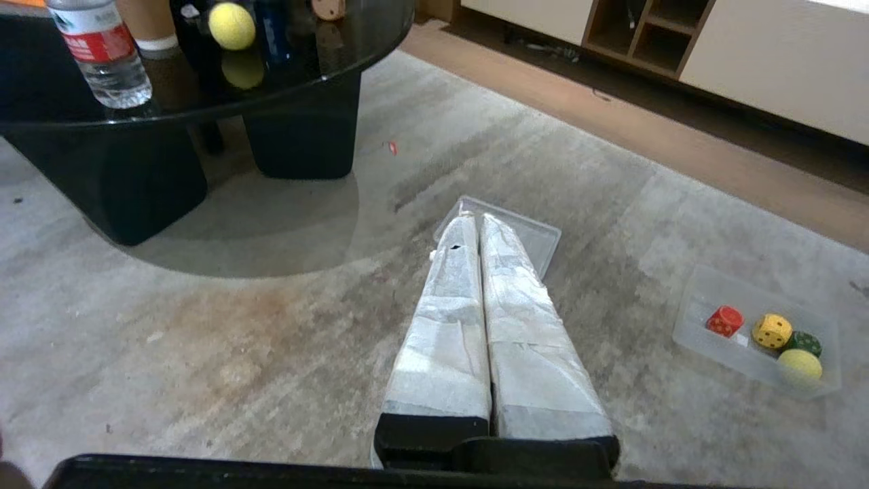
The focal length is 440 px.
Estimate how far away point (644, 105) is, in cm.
161.3
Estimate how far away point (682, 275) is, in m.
1.03
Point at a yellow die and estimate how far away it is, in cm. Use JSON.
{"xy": [770, 333], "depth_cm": 87.6}
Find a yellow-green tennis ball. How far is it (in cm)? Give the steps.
Pixel: (231, 21)
Endpoints: (208, 26), (254, 26)
Size in the image = 254 - 208 = 46 px
True size ≈ 6.7 cm
Distance from the camera = focal length × true size / size in the image = 440 × 6.7 / 46 = 64.1 cm
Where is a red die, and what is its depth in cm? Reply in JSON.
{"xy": [725, 321], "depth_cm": 88.1}
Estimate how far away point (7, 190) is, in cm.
109.0
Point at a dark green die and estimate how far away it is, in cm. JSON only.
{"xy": [804, 341], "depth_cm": 85.3}
